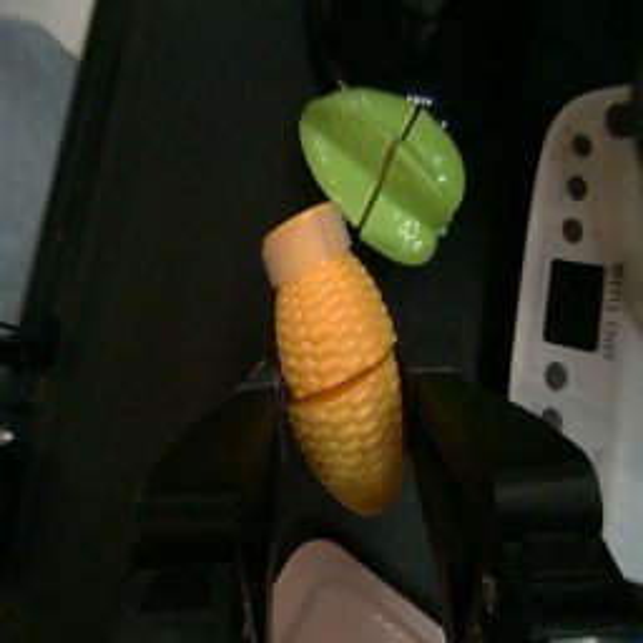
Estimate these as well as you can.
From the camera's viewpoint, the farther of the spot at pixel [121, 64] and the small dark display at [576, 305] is the spot at pixel [121, 64].
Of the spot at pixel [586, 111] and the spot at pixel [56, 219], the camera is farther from the spot at pixel [56, 219].
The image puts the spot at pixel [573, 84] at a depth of 0.198m.
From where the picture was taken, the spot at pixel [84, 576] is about 0.174m away.
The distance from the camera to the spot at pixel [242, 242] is 0.193m.
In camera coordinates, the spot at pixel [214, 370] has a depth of 0.186m.
